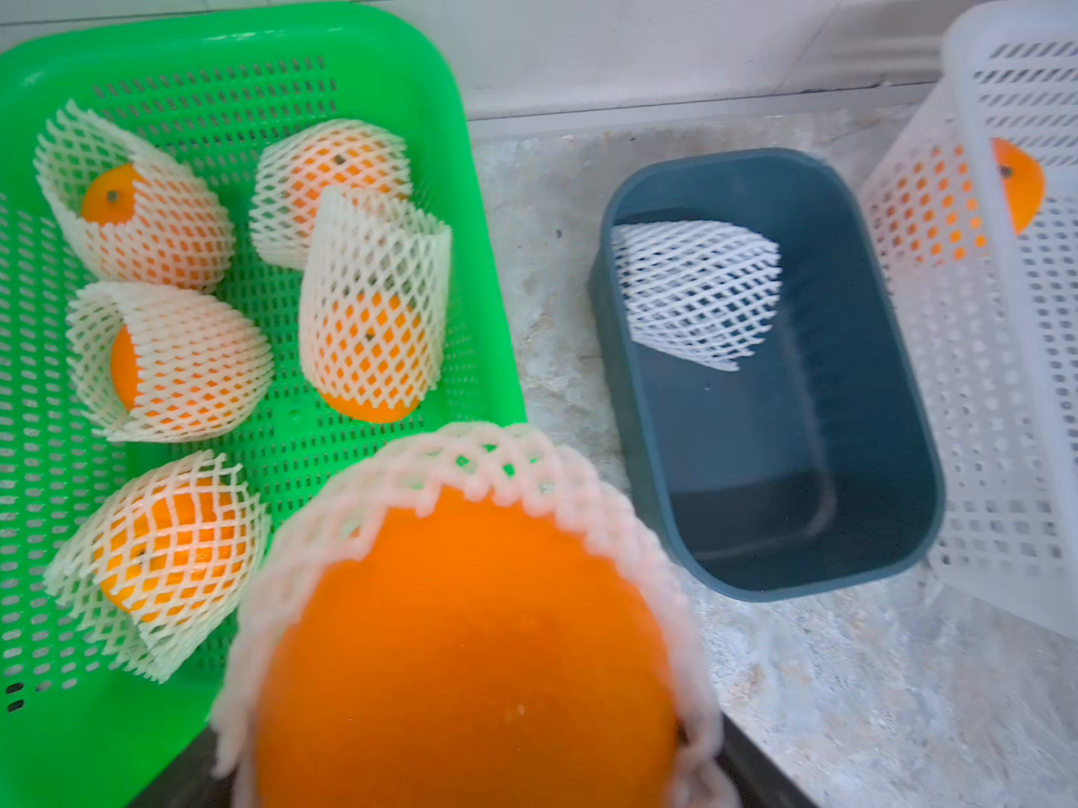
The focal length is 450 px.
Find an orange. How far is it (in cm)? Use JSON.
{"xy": [468, 675], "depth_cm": 6.9}
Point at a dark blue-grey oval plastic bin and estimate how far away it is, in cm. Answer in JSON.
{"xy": [787, 475], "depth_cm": 30.8}
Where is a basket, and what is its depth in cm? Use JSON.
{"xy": [54, 730], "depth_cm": 20.9}
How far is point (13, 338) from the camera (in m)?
0.23
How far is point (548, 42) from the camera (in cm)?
31.6
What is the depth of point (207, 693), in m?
0.27
